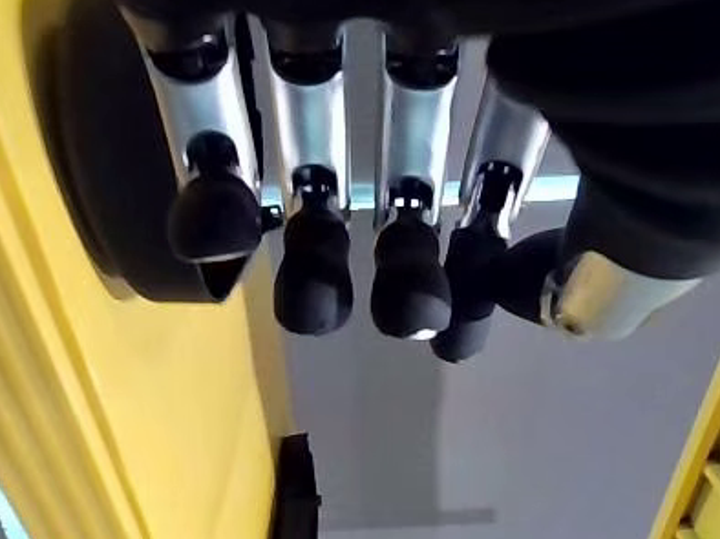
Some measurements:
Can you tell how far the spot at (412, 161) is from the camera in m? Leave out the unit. 0.142
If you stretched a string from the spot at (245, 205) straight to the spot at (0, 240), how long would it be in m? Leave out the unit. 0.108
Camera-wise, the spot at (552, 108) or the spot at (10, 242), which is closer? spot at (552, 108)
